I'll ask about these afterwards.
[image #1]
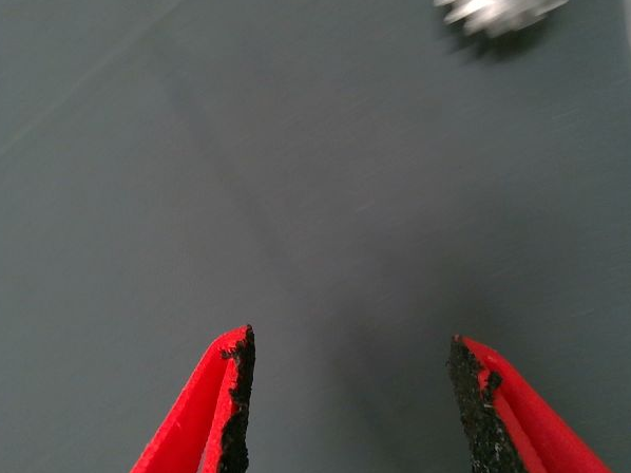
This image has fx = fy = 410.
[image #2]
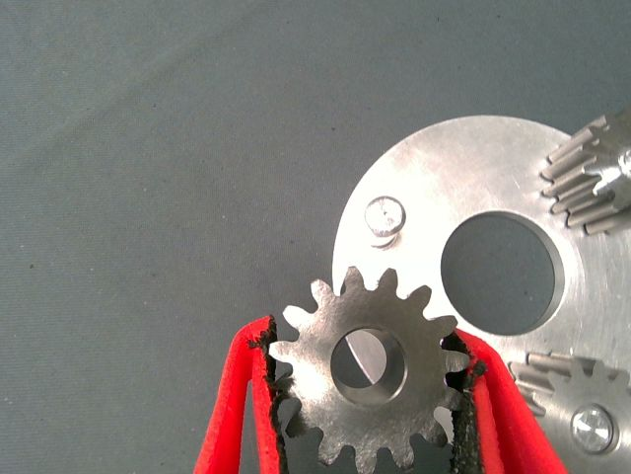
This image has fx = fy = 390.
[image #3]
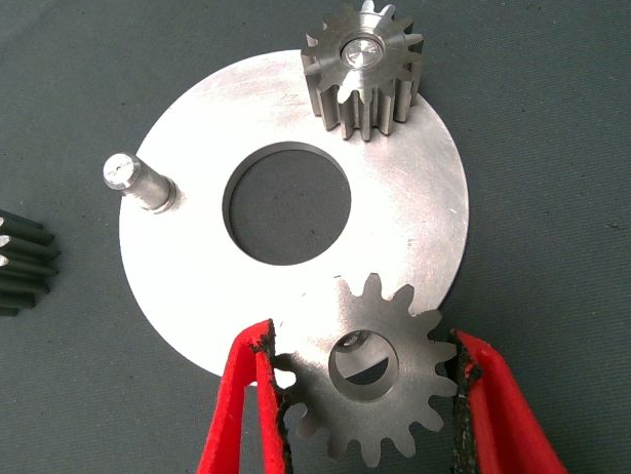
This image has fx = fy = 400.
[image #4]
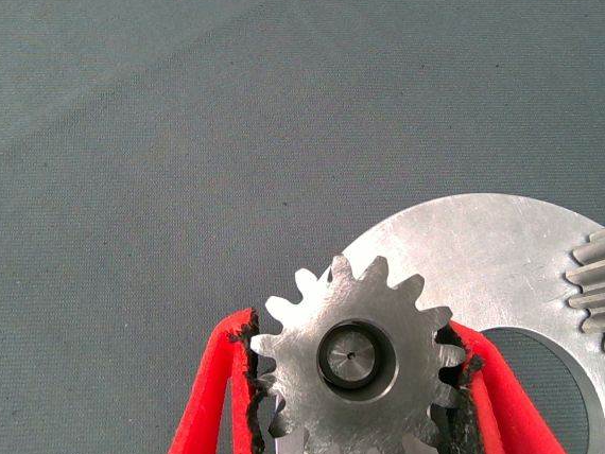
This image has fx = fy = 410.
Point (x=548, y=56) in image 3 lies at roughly 15.9 centimeters from the camera.
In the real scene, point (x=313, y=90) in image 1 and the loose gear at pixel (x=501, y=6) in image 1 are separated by 7.6 centimeters, point to point.
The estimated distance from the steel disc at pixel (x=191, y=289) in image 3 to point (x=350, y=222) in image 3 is 6.3 centimeters.
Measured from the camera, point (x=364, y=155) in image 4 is 13.9 centimeters away.
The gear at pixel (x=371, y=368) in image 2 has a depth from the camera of 14.4 centimeters.
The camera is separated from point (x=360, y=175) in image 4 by 13.7 centimeters.
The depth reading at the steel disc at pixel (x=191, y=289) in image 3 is 14.7 centimeters.
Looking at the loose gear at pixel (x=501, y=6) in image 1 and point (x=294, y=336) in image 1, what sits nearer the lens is the loose gear at pixel (x=501, y=6) in image 1.
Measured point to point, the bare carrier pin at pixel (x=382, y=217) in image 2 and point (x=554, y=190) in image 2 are 7.3 centimeters apart.
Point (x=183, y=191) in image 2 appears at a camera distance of 16.1 centimeters.
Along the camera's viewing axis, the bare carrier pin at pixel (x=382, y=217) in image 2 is 12.7 centimeters out.
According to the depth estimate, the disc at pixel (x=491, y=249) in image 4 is 12.3 centimeters from the camera.
